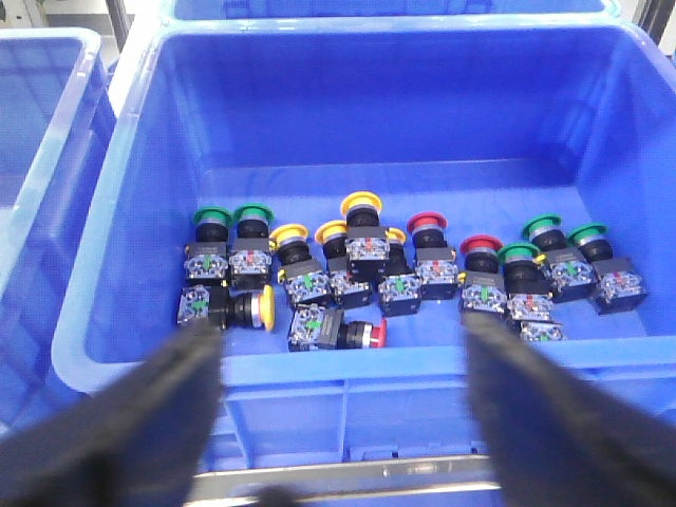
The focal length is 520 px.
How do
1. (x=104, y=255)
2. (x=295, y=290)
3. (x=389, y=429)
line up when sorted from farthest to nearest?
(x=295, y=290), (x=389, y=429), (x=104, y=255)

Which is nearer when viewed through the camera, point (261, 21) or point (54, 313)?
point (54, 313)

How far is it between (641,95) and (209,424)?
46.8 centimetres

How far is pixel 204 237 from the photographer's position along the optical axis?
47.0 cm

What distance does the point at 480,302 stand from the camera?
435mm

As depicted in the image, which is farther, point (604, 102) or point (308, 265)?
point (604, 102)

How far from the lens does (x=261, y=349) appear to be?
0.43m

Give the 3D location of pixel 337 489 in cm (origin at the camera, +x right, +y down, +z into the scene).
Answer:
(-0.1, 18.4, 37.0)

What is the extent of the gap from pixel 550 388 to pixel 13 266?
0.30 metres

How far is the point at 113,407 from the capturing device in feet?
0.24

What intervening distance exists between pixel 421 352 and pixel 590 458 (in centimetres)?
19.3

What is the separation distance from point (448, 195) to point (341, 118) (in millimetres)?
138

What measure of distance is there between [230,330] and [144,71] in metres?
0.22

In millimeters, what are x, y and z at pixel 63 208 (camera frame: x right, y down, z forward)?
(-182, -14, 345)

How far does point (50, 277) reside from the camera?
339mm

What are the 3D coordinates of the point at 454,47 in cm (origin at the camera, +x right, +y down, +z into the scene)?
(10.4, -16.4, 46.6)

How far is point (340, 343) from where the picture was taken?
1.355 ft

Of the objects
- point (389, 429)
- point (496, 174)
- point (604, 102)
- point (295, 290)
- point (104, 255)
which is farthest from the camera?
point (496, 174)

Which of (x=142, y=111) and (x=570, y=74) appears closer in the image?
(x=142, y=111)

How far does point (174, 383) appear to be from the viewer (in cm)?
8.5

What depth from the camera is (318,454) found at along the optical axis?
0.36 meters

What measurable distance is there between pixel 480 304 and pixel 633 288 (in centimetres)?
13.1

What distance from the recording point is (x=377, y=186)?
1.814ft
